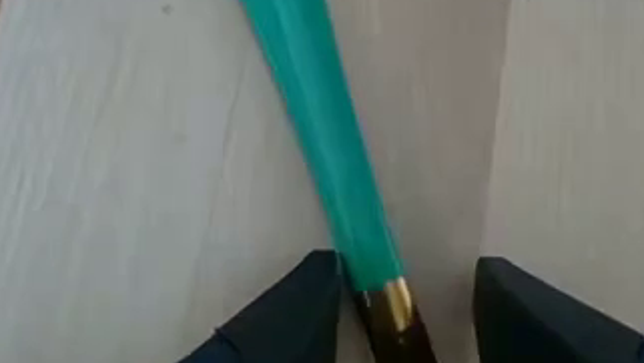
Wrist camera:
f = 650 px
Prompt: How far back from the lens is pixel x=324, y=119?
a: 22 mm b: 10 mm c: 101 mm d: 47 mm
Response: c: 101 mm

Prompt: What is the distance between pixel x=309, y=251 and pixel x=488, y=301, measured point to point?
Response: 28 mm.

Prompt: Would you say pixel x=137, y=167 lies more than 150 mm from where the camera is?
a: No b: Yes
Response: a: No

